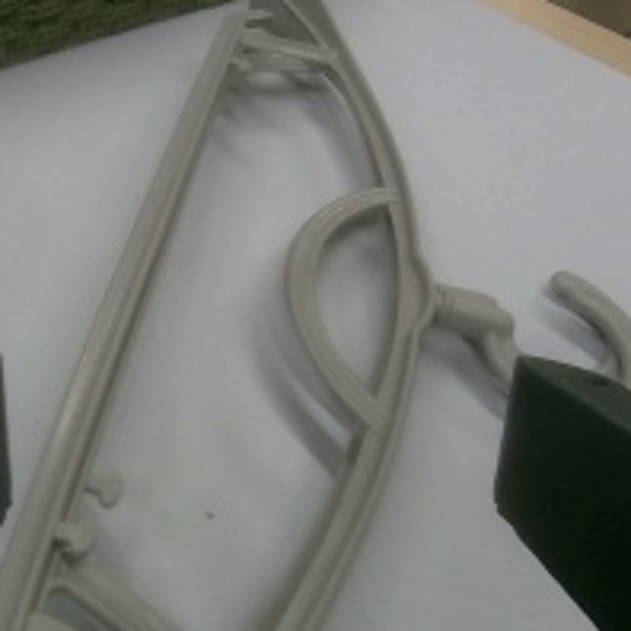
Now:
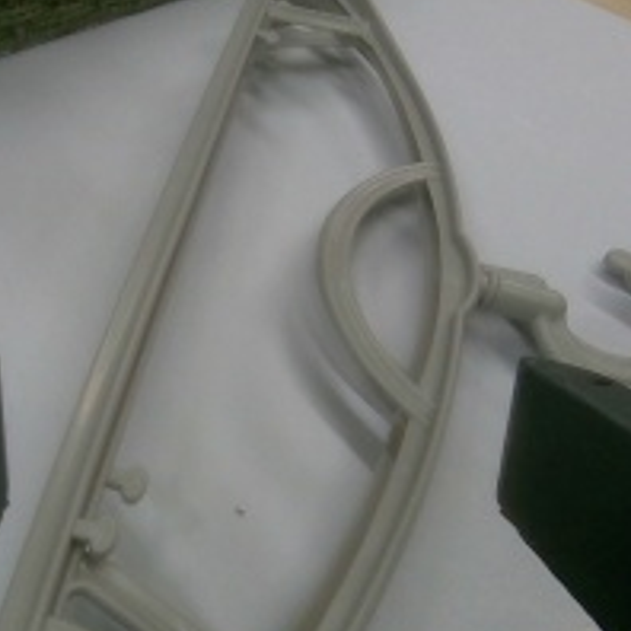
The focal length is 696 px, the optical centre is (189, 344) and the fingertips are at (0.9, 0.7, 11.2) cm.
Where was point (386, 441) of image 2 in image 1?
[346, 450]
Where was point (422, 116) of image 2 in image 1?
[384, 142]
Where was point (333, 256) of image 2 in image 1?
[299, 274]
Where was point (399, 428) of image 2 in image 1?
[358, 438]
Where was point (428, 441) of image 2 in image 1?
[384, 450]
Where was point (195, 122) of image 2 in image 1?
[170, 144]
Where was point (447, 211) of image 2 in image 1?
[406, 234]
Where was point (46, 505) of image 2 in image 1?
[29, 508]
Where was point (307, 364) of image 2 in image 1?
[274, 377]
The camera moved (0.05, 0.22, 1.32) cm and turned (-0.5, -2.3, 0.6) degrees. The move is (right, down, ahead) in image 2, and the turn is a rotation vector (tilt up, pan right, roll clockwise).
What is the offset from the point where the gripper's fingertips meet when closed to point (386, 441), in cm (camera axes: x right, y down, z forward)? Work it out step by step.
Same point in image 1: (346, 450)
Lens distortion: small
Corrected for the turn = (346, 450) rotated by (0.5, 2.3, -0.6) degrees = (377, 443)
Disparity in x = 377 - 386 = -9 px, too small to triangulate
Depth by eye ~ 21.0 cm
Right of the camera = (x - centre x) * depth / focal length = (386 - 189) * 21.0 / 696 = 5.9 cm
Down from the camera = (y - centre y) * depth / focal length = (441 - 344) * 21.0 / 696 = 2.9 cm
Offset = (right, down, depth) - fingertips = (5.9, 2.9, 21.0) - (0.9, 0.7, 11.2) = (5.0, 2.2, 9.8) cm
Between the fingers? no
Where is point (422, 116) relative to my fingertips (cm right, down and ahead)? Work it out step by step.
Same point in image 1: (384, 142)
Lens distortion: small
Corrected for the turn = (384, 142) rotated by (0.5, 2.3, -0.6) degrees = (413, 131)
Disparity in y = 131 - 116 = 15 px
Pixels from centre = 131 - 344 = -213 px
Depth = (focal length * move down - pixels from centre * move ahead) / disparity = (696 * 0.22 - (-213) * 1.32) / 15 = (153.12 - (-281.16)) / 15 = 434.28 / 15 = 29.0 cm
Right of the camera = (x - centre x) * depth / focal length = (422 - 189) * 29.0 / 696 = 9.7 cm
Down from the camera = (y - centre y) * depth / focal length = (116 - 344) * 29.0 / 696 = -9.5 cm
Offset = (right, down, depth) - fingertips = (9.7, -9.5, 29.0) - (0.9, 0.7, 11.2) = (8.8, -10.2, 17.8) cm
Between the fingers? no
